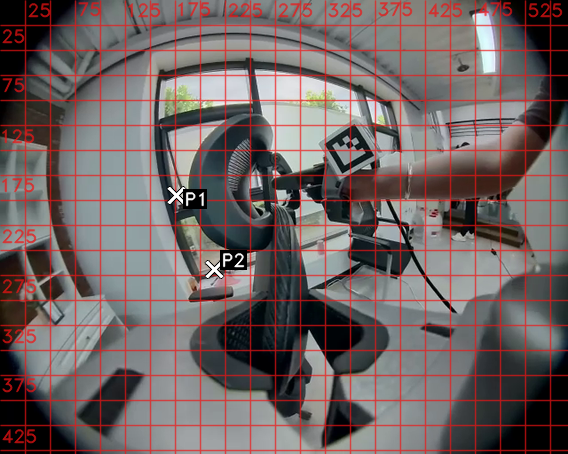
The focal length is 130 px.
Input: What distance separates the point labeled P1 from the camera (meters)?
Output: about 1.015 m
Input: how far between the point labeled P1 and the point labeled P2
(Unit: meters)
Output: about 0.816 m
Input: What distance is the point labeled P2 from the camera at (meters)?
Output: about 1.274 m
